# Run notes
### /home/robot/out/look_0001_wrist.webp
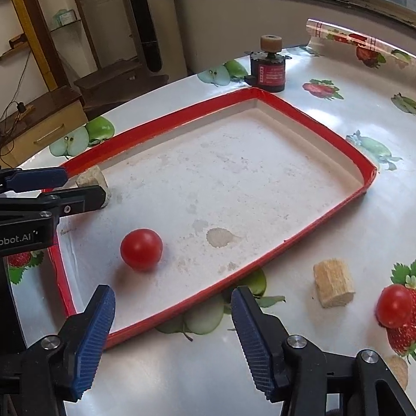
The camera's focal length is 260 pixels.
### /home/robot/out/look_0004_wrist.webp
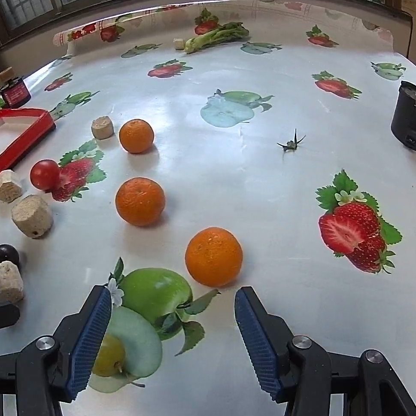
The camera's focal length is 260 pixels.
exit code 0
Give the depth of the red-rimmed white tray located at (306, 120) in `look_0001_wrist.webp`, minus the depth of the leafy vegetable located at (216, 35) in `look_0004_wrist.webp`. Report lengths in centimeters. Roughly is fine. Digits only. -17
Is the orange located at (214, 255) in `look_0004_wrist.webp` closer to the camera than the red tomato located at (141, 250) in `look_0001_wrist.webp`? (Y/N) Y
